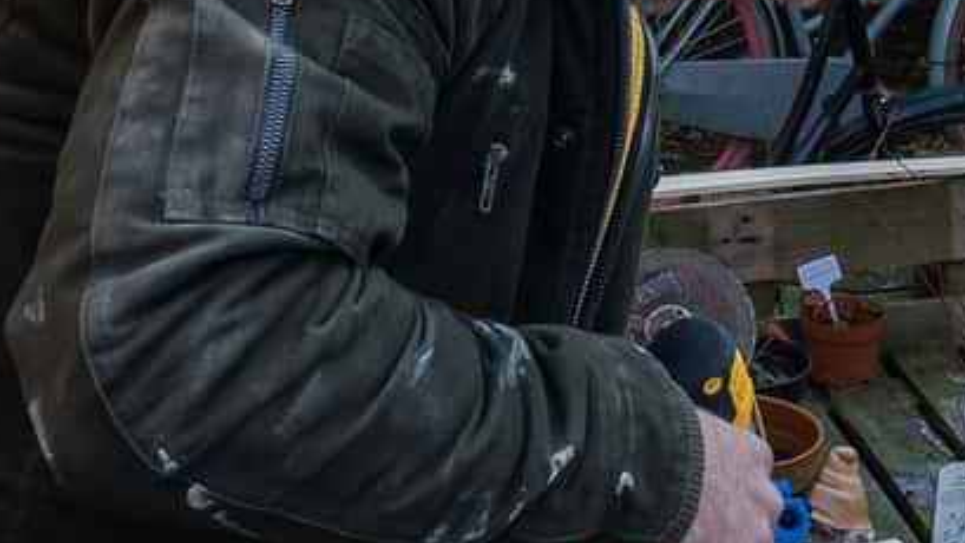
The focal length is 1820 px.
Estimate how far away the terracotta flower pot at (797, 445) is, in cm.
287.3
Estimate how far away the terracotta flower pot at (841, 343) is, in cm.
366.8
